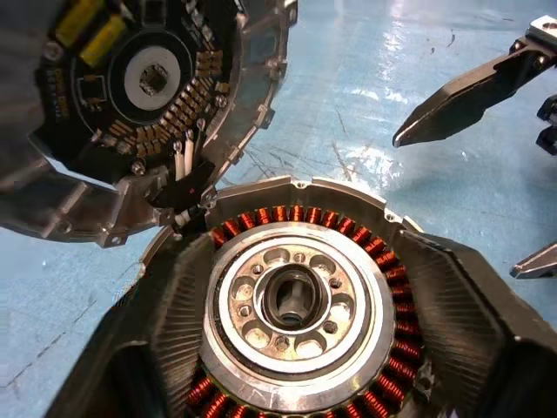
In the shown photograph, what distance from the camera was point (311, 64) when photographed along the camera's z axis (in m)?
0.254

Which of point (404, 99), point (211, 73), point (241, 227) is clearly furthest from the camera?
point (404, 99)

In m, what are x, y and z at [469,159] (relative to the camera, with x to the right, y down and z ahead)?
(0.104, -0.029, 0.186)

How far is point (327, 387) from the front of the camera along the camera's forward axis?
0.274ft

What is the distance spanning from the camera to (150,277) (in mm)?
79

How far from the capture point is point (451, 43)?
263 millimetres

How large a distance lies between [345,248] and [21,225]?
0.280 feet

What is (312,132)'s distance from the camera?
0.205m

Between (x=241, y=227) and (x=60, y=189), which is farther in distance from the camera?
(x=241, y=227)

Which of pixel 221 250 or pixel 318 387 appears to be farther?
pixel 221 250

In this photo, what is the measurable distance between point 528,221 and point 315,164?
105 millimetres

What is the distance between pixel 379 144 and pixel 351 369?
0.140m

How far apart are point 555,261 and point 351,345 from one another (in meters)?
0.083

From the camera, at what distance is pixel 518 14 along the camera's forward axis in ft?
0.954

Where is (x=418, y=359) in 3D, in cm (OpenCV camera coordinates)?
(3.6, 3.8, 8.7)

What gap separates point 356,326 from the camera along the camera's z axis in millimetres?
91

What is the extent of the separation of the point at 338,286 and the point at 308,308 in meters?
0.011

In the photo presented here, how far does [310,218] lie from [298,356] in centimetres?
4.9

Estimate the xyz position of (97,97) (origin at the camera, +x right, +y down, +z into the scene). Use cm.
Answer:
(-4.1, -2.6, 7.6)

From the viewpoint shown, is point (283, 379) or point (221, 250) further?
point (221, 250)

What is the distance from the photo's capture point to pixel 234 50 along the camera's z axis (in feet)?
0.315

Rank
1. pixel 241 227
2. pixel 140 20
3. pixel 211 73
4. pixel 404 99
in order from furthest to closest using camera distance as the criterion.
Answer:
pixel 404 99, pixel 241 227, pixel 211 73, pixel 140 20

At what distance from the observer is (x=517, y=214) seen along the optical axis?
161 millimetres
